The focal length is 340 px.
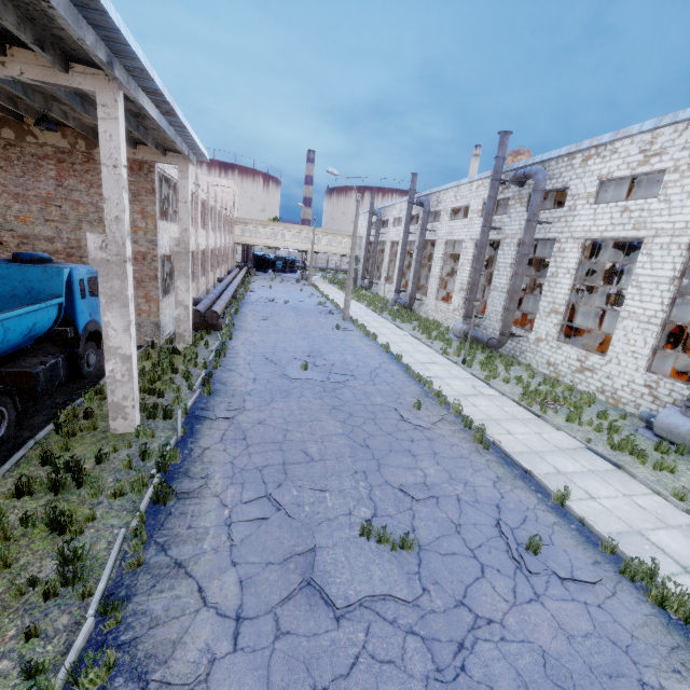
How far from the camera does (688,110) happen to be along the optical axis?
1242 centimetres

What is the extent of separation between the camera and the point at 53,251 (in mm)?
13938

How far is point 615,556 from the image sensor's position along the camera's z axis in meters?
6.66

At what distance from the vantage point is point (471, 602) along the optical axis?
17.9 feet

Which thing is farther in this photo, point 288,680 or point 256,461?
point 256,461

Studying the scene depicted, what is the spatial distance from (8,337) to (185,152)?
7939 millimetres

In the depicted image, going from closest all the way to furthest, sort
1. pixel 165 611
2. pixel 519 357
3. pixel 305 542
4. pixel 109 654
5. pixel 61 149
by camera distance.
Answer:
1. pixel 109 654
2. pixel 165 611
3. pixel 305 542
4. pixel 61 149
5. pixel 519 357

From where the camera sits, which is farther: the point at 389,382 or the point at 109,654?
the point at 389,382

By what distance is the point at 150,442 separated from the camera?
338 inches

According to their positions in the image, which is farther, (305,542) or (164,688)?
(305,542)

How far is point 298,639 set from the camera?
465cm

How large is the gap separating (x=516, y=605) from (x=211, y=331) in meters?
17.7

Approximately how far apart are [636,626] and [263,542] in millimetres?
6064

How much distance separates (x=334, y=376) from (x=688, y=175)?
15.0 meters

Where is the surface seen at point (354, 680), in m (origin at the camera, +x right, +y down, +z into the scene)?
(0.11, 4.16, 4.28)

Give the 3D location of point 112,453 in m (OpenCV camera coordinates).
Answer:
(-5.39, 2.51, 8.01)

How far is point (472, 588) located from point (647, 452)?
920cm

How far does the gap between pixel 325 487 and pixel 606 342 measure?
73.8ft

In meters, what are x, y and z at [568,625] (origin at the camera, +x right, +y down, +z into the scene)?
(3.40, 4.27, 5.25)

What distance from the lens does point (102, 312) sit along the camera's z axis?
7.98 meters

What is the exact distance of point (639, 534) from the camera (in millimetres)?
7336

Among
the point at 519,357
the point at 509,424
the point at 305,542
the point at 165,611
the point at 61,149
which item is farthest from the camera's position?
the point at 519,357

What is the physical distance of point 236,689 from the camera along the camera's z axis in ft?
13.4
